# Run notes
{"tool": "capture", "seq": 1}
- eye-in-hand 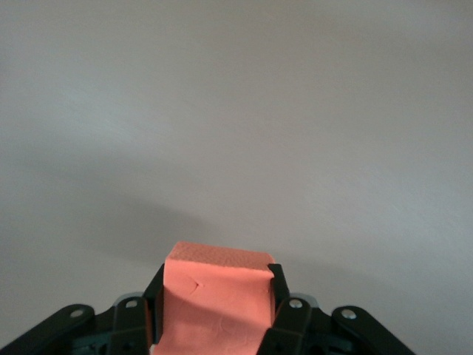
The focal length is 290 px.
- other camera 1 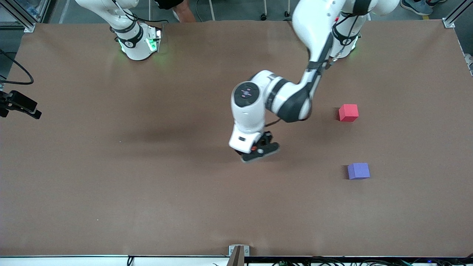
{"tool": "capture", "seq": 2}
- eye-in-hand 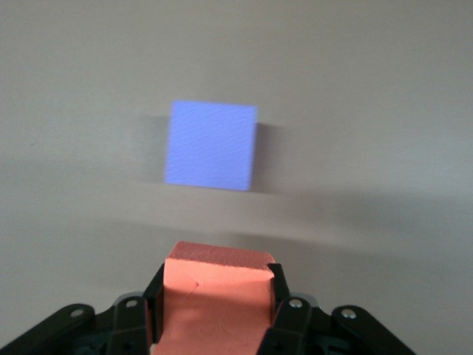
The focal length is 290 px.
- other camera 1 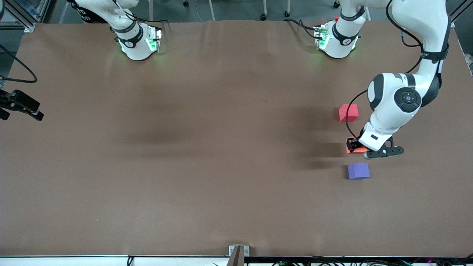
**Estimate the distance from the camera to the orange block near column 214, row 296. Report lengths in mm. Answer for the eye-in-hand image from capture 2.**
Approximately 132 millimeters.

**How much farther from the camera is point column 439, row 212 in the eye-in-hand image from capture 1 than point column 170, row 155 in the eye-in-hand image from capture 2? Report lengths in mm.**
105 millimeters.

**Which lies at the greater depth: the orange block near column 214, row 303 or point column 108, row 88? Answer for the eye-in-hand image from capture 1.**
Point column 108, row 88.

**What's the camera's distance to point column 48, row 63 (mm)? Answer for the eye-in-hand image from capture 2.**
Approximately 265 millimeters.

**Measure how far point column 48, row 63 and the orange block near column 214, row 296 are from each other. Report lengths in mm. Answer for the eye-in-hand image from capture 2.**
Approximately 268 millimeters.

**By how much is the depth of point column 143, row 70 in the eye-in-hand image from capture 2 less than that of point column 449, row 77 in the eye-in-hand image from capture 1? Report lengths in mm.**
46 millimeters.

